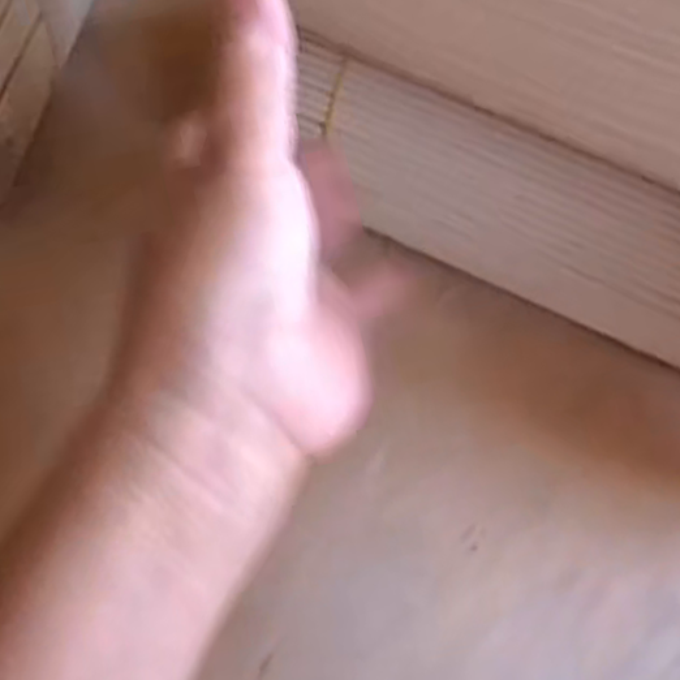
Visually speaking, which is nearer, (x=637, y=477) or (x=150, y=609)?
(x=150, y=609)

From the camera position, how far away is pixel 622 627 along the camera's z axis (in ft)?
1.231

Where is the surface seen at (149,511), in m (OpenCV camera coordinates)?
(-0.045, 0.040, 0.231)

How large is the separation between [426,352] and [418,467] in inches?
2.13

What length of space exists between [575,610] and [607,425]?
3.30 inches

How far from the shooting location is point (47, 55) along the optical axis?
16.67 inches

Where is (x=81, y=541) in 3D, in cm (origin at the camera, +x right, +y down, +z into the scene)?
(-6.0, 4.7, 23.0)

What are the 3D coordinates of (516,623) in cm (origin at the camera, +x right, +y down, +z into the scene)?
(6.1, 10.0, 36.8)

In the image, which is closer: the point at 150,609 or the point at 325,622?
the point at 150,609

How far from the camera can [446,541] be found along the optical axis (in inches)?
15.01

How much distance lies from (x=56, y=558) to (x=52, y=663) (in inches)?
0.93

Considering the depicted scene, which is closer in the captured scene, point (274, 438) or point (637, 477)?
point (274, 438)

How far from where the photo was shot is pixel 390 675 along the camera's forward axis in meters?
0.348

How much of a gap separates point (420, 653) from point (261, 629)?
5.6 cm

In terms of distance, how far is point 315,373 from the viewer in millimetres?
252

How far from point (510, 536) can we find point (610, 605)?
0.042 m

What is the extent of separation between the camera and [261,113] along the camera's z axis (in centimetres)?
24.9

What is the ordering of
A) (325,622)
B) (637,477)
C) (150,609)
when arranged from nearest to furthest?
(150,609) → (325,622) → (637,477)

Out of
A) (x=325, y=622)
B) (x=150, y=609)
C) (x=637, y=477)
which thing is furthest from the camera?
(x=637, y=477)

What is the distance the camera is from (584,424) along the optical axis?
0.423 m

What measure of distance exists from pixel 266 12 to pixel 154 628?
0.498ft

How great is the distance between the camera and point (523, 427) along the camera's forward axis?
416mm

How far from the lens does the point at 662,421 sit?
432 millimetres
